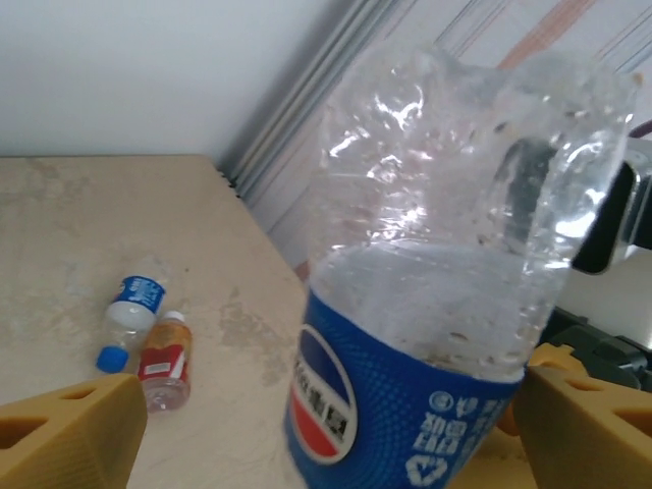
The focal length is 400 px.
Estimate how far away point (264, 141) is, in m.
0.86
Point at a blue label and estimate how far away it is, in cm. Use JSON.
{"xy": [377, 418], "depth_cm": 6.8}
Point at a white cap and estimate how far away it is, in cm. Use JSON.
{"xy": [173, 315], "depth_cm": 52.8}
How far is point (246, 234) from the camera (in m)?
0.78
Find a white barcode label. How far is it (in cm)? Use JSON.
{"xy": [159, 367], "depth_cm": 43.5}
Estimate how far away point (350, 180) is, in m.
0.07
